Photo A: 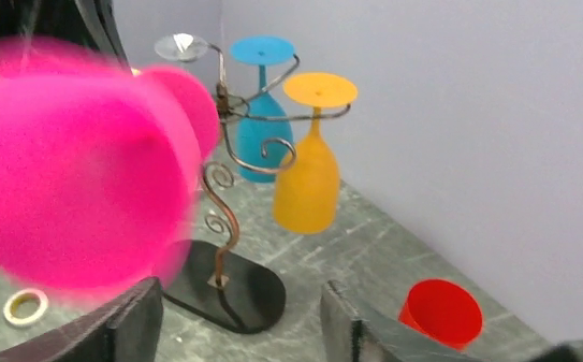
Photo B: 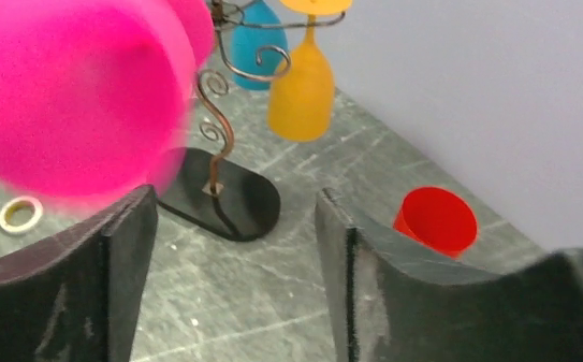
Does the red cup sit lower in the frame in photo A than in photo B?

Yes

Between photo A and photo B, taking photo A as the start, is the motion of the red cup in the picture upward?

Yes

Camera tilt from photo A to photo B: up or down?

Down

